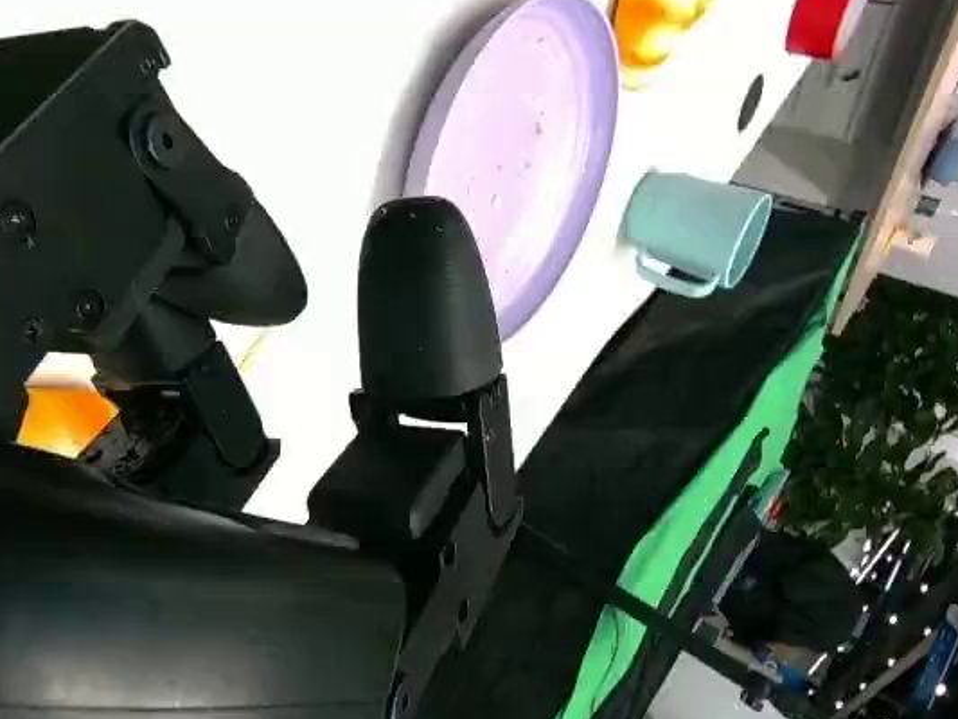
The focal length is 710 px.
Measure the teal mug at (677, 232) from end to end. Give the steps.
True span: about 11.6 cm
Edge pixels: (624, 219), (755, 252)
Apparent span = sqrt((755 - 624)^2 + (252 - 219)^2) = 135 px
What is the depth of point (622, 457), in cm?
91.6
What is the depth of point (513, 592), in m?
0.841
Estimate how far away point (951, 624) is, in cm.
430.3
